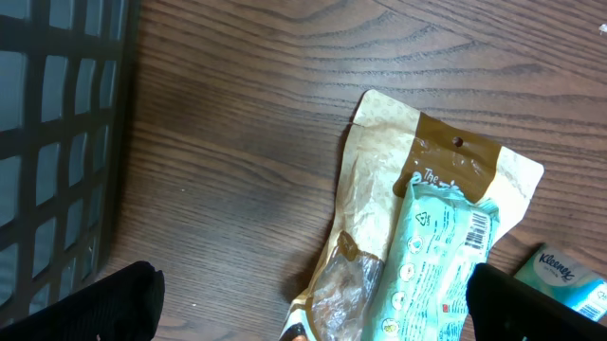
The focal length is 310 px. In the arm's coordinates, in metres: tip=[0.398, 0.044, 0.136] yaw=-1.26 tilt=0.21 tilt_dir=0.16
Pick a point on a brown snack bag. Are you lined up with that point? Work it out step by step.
Brown snack bag: at (405, 148)
Going straight down, the gripper lands at: (298, 168)
Offset right in the image ≈ 0.074 m
Offset up in the image ≈ 0.019 m
Image right, in the arm's axes = (cos(yaw), sin(yaw)) = (cos(-1.26), sin(-1.26)) = (0.306, -0.952)
Image up, in the arm's axes = (-sin(yaw), cos(yaw)) = (0.952, 0.306)
Move = offset right × image right + offset up × image up = 0.074 × (0.306, -0.952) + 0.019 × (0.952, 0.306) = (0.041, -0.065) m
New position = tip + move = (0.398, 0.044) + (0.041, -0.065) = (0.439, -0.021) m
Length of the move = √(0.041² + (-0.065)²) = 0.077 m
Lined up (within 0.02 m)? 0.077 ≥ 0.02, so no
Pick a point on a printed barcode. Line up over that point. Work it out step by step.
Printed barcode: at (475, 238)
Going straight down, the gripper lands at: (298, 168)
Offset right in the image ≈ 0.123 m
Offset up in the image ≈ -0.041 m
Image right, in the arm's axes = (cos(yaw), sin(yaw)) = (cos(-1.26), sin(-1.26)) = (0.306, -0.952)
Image up, in the arm's axes = (-sin(yaw), cos(yaw)) = (0.952, 0.306)
Move = offset right × image right + offset up × image up = 0.123 × (0.306, -0.952) + (-0.041) × (0.952, 0.306) = (-0.001, -0.130) m
New position = tip + move = (0.398, 0.044) + (-0.001, -0.130) = (0.397, -0.086) m
Length of the move = √((-0.001)² + (-0.130)²) = 0.130 m
Lined up before the move (within 0.02 m)? 0.130 ≥ 0.02, so no
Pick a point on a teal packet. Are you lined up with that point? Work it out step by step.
Teal packet: at (446, 231)
Going straight down, the gripper lands at: (298, 168)
Offset right in the image ≈ 0.099 m
Offset up in the image ≈ -0.033 m
Image right, in the arm's axes = (cos(yaw), sin(yaw)) = (cos(-1.26), sin(-1.26)) = (0.306, -0.952)
Image up, in the arm's axes = (-sin(yaw), cos(yaw)) = (0.952, 0.306)
Move = offset right × image right + offset up × image up = 0.099 × (0.306, -0.952) + (-0.033) × (0.952, 0.306) = (-0.001, -0.104) m
New position = tip + move = (0.398, 0.044) + (-0.001, -0.104) = (0.397, -0.060) m
Length of the move = √((-0.001)² + (-0.104)²) = 0.104 m
Lined up (within 0.02 m)? 0.104 ≥ 0.02, so no
